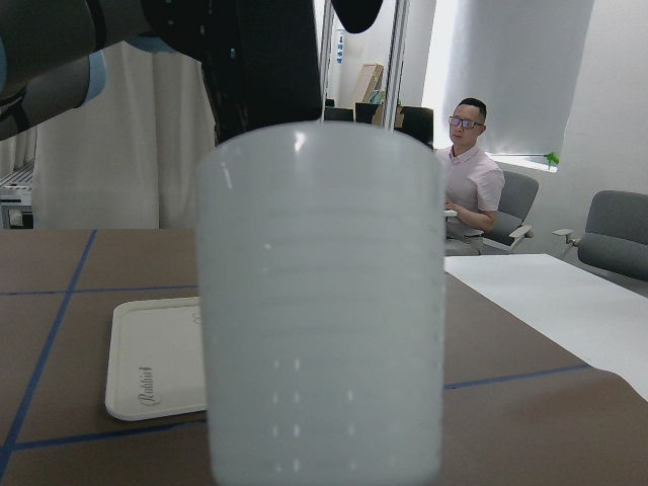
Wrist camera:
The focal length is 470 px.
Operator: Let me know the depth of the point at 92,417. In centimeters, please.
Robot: Depth: 53.8 centimeters.
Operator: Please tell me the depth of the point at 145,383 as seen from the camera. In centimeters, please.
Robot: 60.6 centimeters, roughly.
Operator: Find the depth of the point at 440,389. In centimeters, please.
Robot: Maybe 16.0 centimeters.
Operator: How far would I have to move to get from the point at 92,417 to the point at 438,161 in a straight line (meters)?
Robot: Just about 0.543 meters.
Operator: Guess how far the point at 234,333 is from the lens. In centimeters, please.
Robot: It's 13.7 centimeters away.
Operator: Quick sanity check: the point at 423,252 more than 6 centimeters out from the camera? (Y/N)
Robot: Y.
